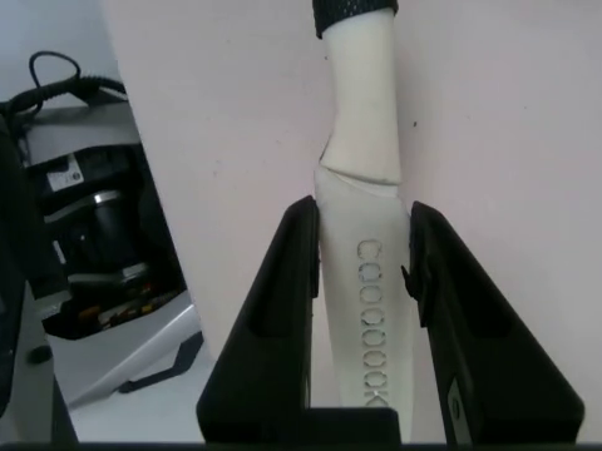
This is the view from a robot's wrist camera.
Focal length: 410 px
Comparing pixel (8, 62) with pixel (444, 113), the nearer to the camera is pixel (444, 113).
Comparing pixel (248, 103) and pixel (398, 228), the more distant object is pixel (248, 103).
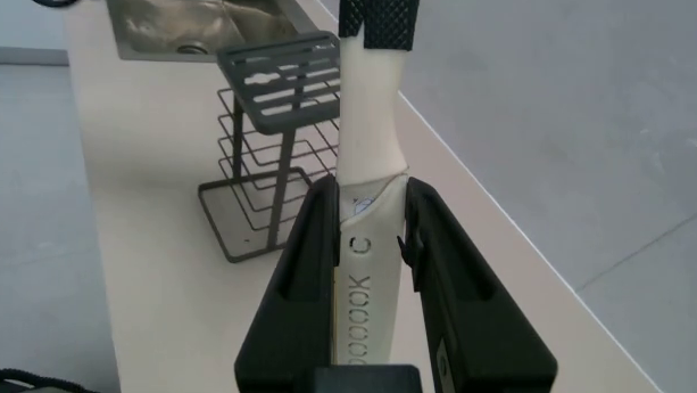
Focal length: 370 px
Comparing pixel (265, 261) with pixel (640, 174), the nearer to the camera is pixel (265, 261).
Comparing pixel (148, 288) and pixel (398, 238), the more distant object is pixel (148, 288).
